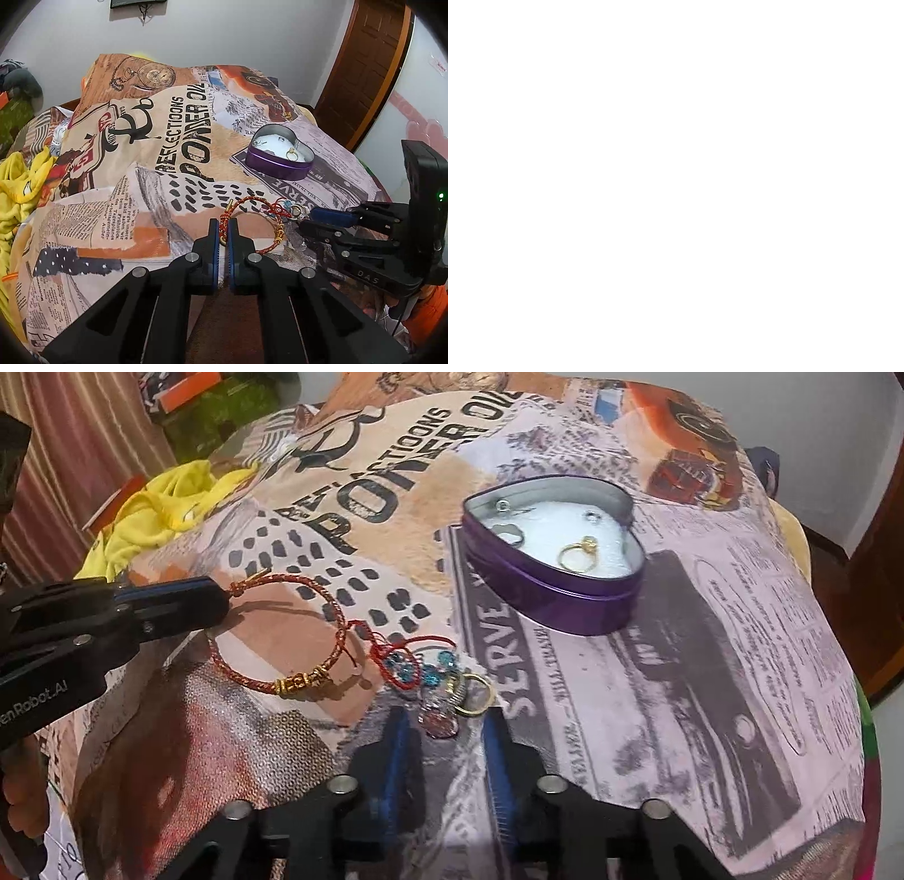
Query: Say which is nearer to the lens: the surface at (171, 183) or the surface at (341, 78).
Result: the surface at (171, 183)
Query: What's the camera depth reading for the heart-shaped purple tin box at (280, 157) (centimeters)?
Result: 23.3cm
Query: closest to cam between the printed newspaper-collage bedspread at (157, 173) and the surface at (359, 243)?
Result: the surface at (359, 243)
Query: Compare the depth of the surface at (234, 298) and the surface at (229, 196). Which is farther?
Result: the surface at (229, 196)
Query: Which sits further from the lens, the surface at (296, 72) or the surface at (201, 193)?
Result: the surface at (296, 72)
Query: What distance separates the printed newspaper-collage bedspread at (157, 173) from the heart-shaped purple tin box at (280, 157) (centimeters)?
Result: 16.5cm
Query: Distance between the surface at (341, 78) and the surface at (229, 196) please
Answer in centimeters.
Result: 216.8cm
